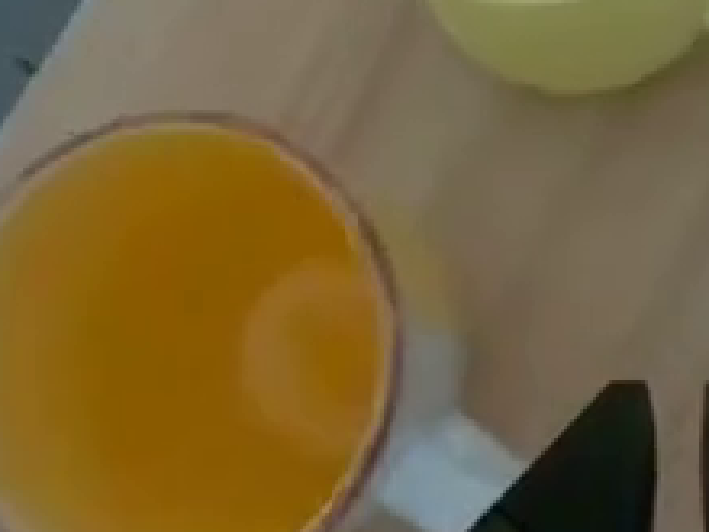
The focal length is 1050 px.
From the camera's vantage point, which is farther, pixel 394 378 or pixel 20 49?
pixel 20 49

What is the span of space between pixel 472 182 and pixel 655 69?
58 millimetres

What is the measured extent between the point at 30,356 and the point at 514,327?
115mm

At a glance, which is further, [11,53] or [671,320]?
[11,53]

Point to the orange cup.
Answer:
(172, 346)

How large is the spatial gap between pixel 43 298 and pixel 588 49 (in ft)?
0.39

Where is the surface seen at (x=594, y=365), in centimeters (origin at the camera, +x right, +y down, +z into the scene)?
(6.1, 2.5, 25.8)

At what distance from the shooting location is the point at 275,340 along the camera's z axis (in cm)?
27.6

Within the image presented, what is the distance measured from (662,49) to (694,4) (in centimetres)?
2.2

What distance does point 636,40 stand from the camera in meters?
0.22

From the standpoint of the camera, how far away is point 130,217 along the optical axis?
217 millimetres

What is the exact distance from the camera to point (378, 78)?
287 millimetres

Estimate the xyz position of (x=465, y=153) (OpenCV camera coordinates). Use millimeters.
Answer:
(30, -30, 278)

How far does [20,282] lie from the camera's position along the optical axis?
0.674ft

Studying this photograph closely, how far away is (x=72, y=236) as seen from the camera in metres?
0.21

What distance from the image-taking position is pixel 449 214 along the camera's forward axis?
27.8 centimetres

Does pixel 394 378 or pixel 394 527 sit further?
pixel 394 527

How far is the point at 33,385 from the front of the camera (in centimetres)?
20.6
